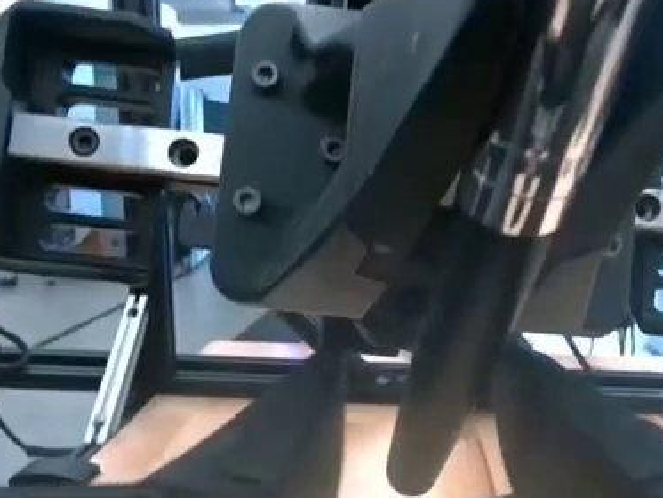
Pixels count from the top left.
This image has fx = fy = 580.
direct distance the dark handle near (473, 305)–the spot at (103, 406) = 530 millimeters.
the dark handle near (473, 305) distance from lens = 85 millimeters.
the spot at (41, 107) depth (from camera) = 136 millimeters.
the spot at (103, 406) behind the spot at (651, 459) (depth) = 480 millimeters.
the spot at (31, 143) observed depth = 128 millimeters.
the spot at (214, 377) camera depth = 628 millimeters.
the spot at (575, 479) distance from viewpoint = 71 millimeters.
